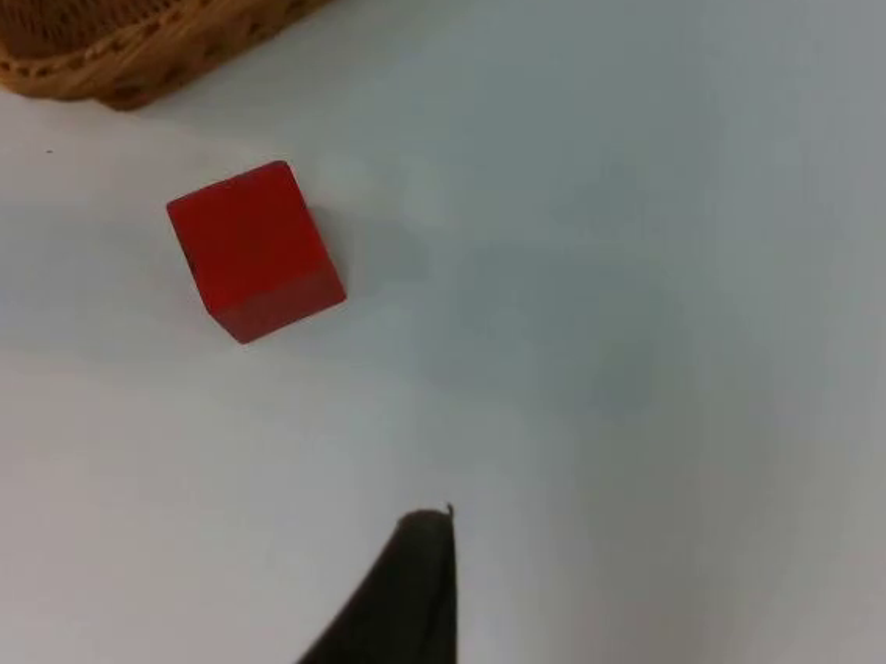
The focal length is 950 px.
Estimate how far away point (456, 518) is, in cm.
37.8
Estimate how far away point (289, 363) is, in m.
0.396
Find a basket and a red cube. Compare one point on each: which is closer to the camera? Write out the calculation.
Basket: at (122, 8), depth: about 43.3 cm
Red cube: at (261, 267), depth: about 35.7 cm
Depths: 35.7 < 43.3
Closer: red cube
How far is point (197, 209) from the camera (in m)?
0.363
